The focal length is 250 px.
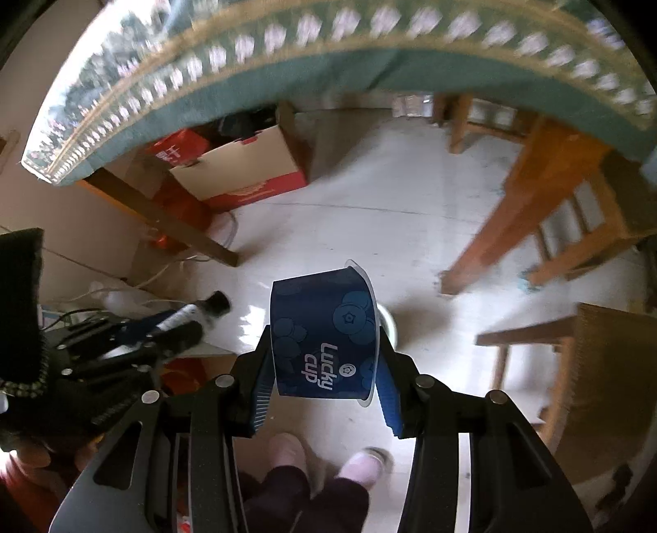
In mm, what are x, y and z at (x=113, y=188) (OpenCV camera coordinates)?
(-412, -165, 356)

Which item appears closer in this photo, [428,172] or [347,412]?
[347,412]

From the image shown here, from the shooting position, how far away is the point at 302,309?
10.1cm

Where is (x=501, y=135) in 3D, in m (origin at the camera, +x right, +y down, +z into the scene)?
(0.601, -0.450, 0.590)

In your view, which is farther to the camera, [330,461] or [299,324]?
[330,461]

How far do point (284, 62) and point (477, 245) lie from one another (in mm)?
372

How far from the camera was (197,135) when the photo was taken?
538mm

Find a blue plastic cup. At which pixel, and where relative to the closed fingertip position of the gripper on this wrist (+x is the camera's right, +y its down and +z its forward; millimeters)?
(325,336), offset (0, -10, -31)

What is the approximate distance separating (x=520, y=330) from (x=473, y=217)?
1.441 ft

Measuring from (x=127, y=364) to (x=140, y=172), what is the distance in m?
1.077

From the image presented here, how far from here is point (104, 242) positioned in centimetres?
70.1

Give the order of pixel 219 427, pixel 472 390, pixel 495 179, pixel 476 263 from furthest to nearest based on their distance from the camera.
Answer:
pixel 495 179, pixel 472 390, pixel 476 263, pixel 219 427

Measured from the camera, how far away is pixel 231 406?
0.220 feet

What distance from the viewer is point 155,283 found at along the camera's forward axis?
2.907 feet

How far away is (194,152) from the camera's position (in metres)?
0.579

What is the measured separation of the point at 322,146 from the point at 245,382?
93.6cm

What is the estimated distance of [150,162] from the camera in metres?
0.848

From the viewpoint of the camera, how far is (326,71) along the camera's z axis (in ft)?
0.315
